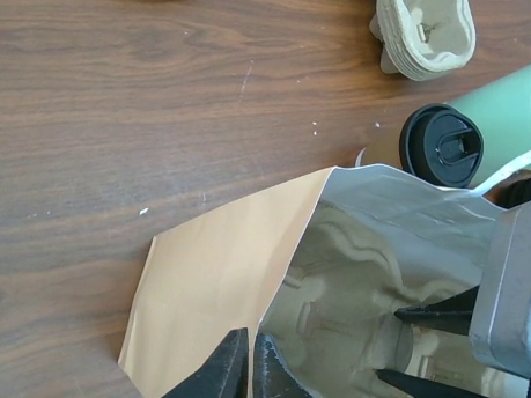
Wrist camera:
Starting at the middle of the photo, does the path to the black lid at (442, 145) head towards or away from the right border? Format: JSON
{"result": "towards"}
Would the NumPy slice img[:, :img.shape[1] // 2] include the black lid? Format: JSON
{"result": "no"}
